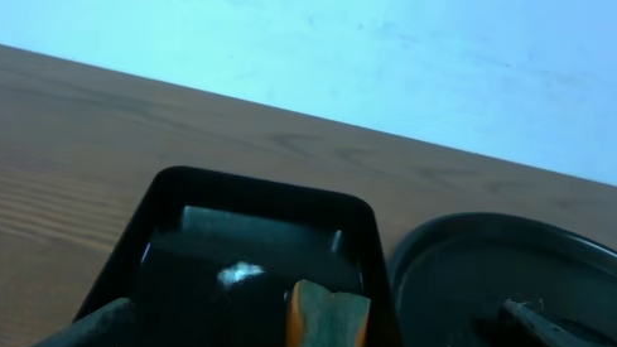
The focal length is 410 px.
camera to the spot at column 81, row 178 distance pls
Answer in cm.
37.5
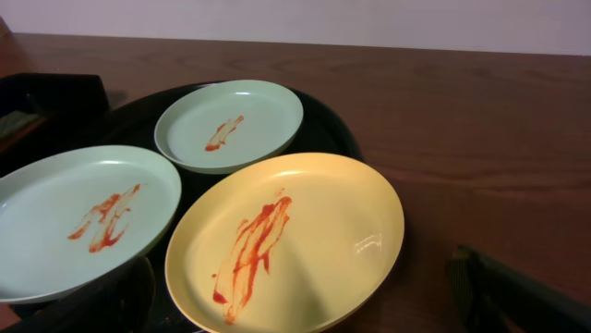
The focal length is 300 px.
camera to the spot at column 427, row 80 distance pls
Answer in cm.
45.9
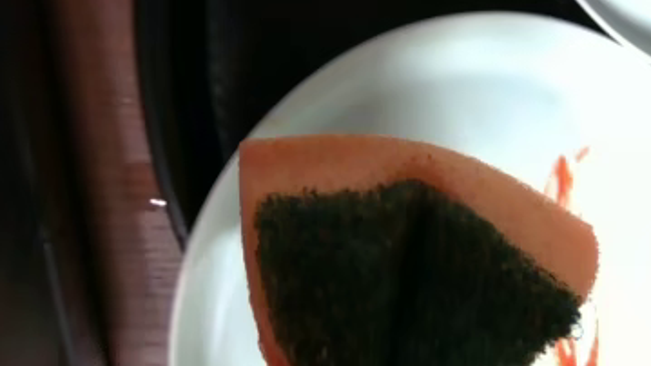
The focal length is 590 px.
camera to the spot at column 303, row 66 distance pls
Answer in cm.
18.1
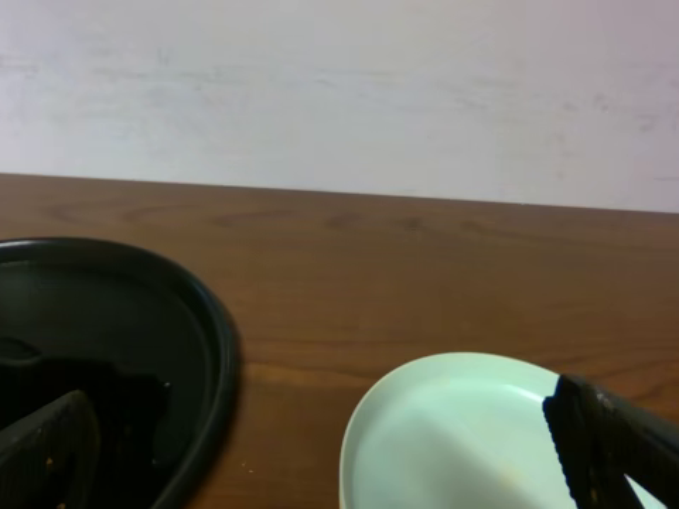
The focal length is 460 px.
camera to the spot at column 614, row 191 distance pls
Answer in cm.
63.2
